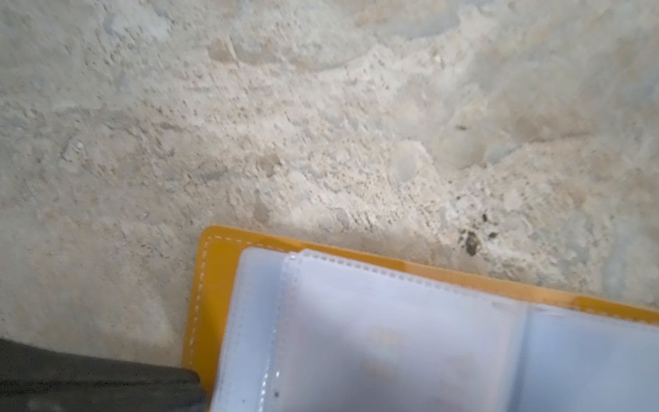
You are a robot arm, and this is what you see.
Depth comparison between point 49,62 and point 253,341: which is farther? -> Point 49,62.
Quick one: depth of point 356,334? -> 8.5cm.
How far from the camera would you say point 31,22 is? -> 13.4cm.
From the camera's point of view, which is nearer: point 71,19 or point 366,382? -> Point 366,382.
